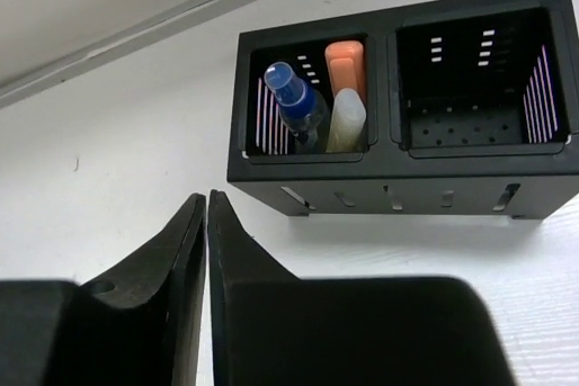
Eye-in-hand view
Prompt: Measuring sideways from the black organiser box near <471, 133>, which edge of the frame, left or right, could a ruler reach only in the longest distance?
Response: left

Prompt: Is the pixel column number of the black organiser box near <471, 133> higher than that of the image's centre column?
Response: yes

